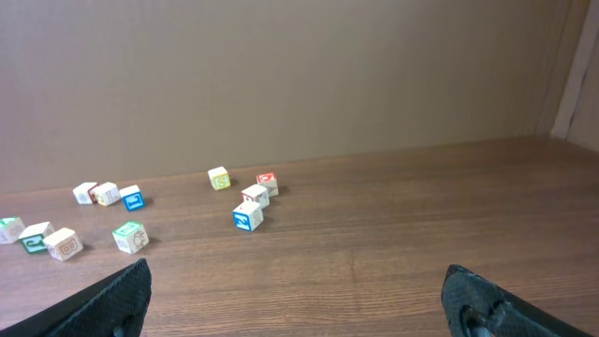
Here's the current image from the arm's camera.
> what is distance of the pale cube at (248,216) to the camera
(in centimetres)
42.8
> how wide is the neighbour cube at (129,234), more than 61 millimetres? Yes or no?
No.
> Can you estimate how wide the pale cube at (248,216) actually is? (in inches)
1.6
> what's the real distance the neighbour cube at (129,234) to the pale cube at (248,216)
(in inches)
6.4
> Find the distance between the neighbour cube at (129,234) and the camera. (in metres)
0.409
